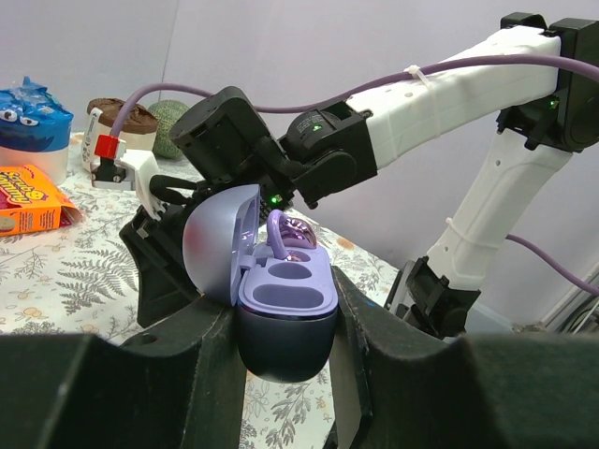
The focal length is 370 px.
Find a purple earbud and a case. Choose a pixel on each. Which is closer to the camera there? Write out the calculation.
Purple earbud: pixel (285, 231), depth ≈ 13.2 cm
Case: pixel (284, 299), depth ≈ 10.0 cm
Comparison: 10.0 < 13.2
Answer: case
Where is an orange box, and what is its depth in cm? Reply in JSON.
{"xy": [34, 206], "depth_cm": 45.5}
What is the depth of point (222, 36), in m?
0.832
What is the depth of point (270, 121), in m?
0.844
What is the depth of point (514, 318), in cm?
76.0
